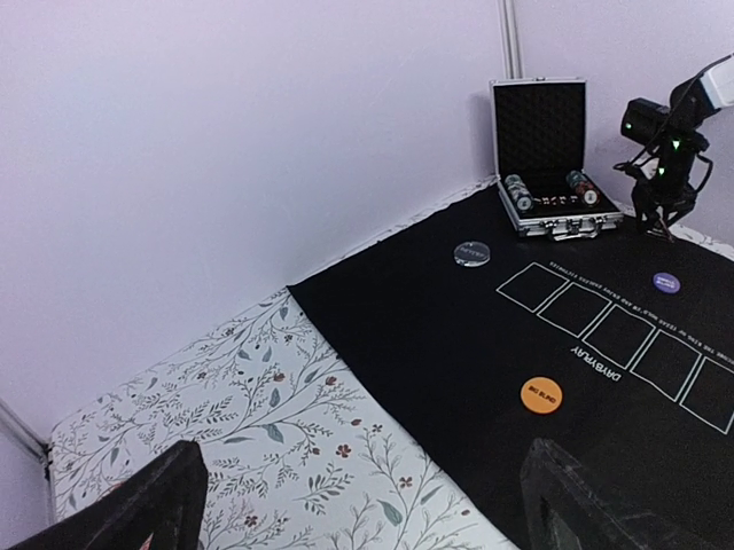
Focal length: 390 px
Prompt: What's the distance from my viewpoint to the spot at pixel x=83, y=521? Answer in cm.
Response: The spot at pixel x=83, y=521 sits about 5.0 cm away.

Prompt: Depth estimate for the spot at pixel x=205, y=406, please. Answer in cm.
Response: It's roughly 47.8 cm from the lens.

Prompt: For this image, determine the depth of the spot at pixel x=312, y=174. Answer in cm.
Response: Estimated at 61.4 cm.

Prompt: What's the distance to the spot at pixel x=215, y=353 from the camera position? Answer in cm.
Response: Around 56.0 cm.

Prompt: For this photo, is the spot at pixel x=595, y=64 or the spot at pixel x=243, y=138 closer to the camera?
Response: It's the spot at pixel x=243, y=138.

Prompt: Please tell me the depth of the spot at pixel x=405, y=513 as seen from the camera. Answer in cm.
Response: Around 32.3 cm.

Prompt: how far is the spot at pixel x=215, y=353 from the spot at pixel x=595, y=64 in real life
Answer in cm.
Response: The distance is about 88.9 cm.

